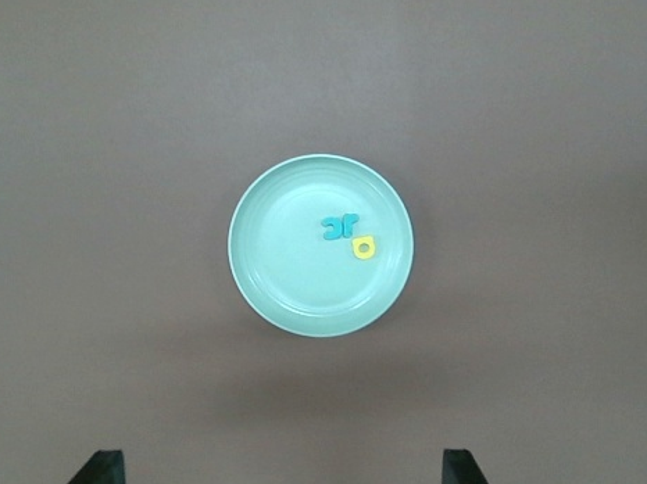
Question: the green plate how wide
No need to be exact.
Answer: 8 inches.

